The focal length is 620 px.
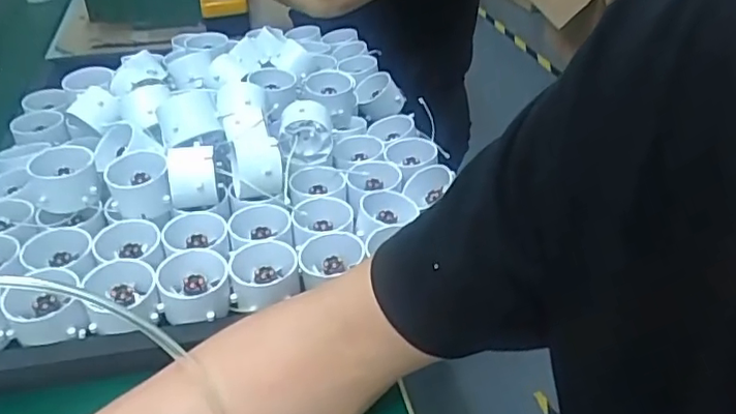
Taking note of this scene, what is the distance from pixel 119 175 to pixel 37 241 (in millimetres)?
77

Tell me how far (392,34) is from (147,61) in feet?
1.212

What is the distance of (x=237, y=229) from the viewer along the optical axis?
496 mm

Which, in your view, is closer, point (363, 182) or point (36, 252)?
point (36, 252)

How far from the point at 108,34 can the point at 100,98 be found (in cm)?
46.1

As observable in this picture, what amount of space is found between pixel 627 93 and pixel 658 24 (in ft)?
0.101

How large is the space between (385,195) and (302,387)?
0.699 ft

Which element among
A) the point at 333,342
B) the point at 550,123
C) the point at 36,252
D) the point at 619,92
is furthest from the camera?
the point at 36,252

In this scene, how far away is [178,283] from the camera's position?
0.465 m

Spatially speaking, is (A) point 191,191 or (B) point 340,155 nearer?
(A) point 191,191

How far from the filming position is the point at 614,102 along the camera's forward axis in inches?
10.36

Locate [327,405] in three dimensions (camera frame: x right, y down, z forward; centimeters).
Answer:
(-2.4, 11.5, 36.0)

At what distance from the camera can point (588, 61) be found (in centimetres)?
27.7

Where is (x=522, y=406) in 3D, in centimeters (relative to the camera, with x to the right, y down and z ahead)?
(14.9, 19.2, 59.7)

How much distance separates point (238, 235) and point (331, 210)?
0.256 ft

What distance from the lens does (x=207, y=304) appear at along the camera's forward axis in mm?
449

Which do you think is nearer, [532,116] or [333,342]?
[532,116]

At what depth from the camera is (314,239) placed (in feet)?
1.559

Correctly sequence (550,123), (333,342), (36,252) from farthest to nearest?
(36,252) > (333,342) > (550,123)

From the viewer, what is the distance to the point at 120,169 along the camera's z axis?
49.5cm

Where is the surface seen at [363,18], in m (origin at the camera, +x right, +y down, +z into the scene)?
(-0.006, -0.257, 0.841)

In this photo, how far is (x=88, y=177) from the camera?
501mm

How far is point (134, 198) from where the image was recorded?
0.486 meters
